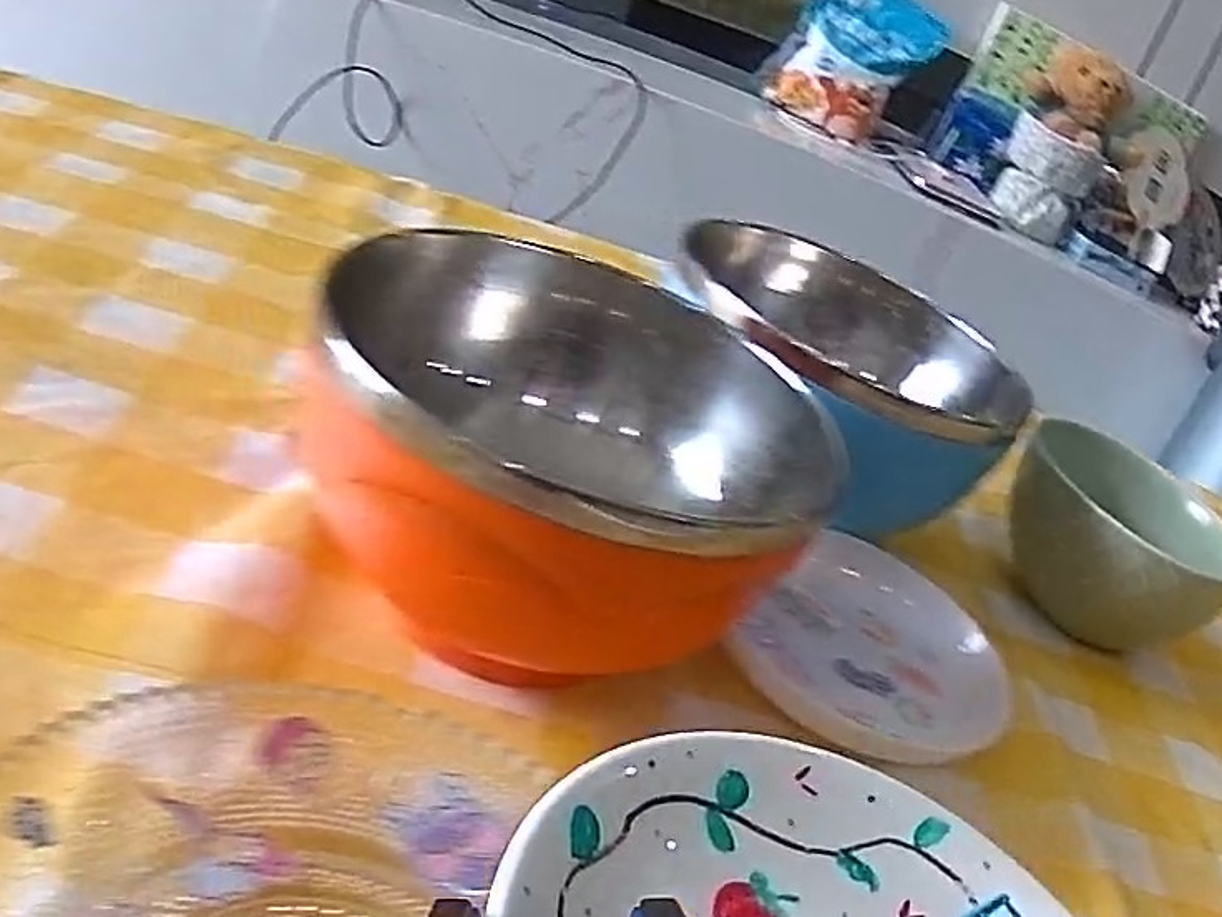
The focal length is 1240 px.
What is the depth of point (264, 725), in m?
0.23
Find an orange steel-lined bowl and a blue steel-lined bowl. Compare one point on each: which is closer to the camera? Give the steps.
Orange steel-lined bowl: at (532, 559), depth ≈ 22.2 cm
Blue steel-lined bowl: at (897, 424), depth ≈ 31.8 cm
Compare the depths: 22.2 < 31.8
Answer: orange steel-lined bowl
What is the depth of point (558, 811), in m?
0.17
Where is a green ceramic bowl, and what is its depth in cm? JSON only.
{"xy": [1123, 559], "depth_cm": 35.6}
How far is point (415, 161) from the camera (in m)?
1.40
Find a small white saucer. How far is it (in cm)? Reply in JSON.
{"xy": [870, 650], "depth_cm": 33.4}
